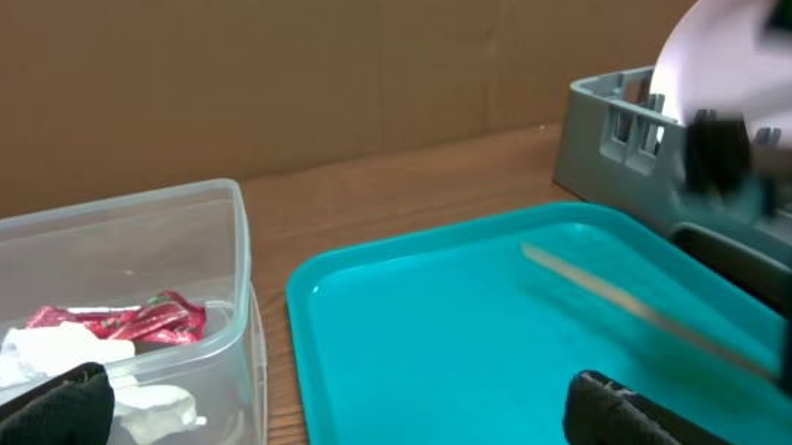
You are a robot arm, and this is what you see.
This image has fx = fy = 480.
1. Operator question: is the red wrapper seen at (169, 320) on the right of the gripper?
no
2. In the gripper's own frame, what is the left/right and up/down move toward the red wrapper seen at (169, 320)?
left by 0.119 m and down by 0.135 m
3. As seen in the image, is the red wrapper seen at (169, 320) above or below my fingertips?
above
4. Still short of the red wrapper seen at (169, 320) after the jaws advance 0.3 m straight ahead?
no
